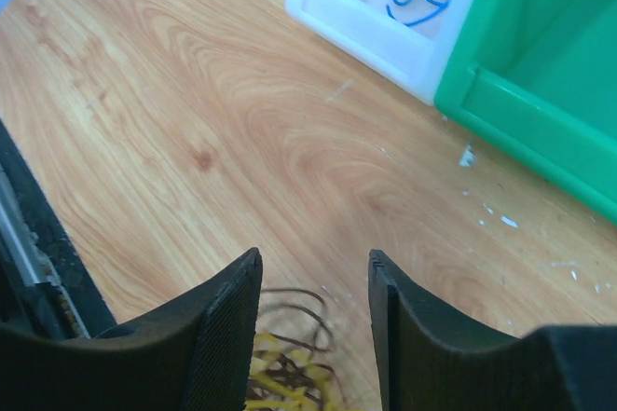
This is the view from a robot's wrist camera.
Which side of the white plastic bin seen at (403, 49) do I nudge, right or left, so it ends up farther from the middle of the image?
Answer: left
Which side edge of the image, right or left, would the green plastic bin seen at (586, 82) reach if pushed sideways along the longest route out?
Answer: left
